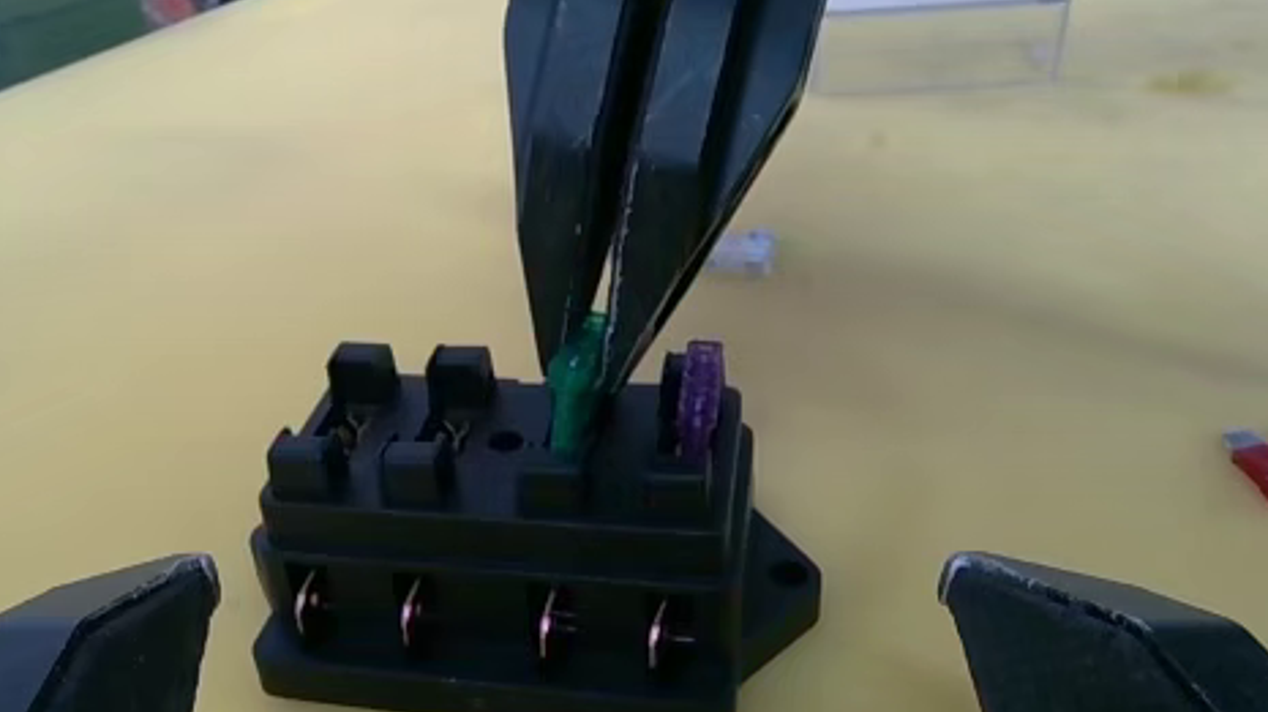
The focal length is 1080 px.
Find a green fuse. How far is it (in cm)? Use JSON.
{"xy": [574, 377], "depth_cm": 13.3}
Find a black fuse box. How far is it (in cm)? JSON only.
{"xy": [464, 574], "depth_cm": 13.8}
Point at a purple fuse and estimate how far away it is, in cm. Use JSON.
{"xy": [702, 377], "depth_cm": 12.7}
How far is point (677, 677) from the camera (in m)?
0.134
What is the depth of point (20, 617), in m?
0.077
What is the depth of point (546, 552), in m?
0.133
